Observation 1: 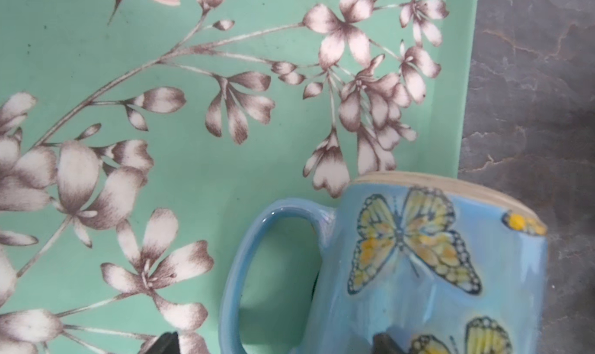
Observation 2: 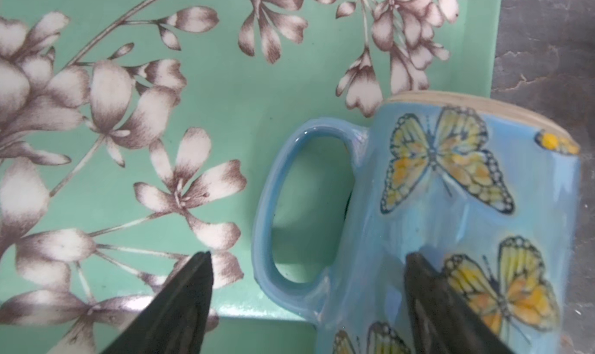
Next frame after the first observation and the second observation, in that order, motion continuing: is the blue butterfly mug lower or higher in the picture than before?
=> Higher.
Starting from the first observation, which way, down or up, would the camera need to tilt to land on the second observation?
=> Down.
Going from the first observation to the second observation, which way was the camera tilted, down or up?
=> Down.
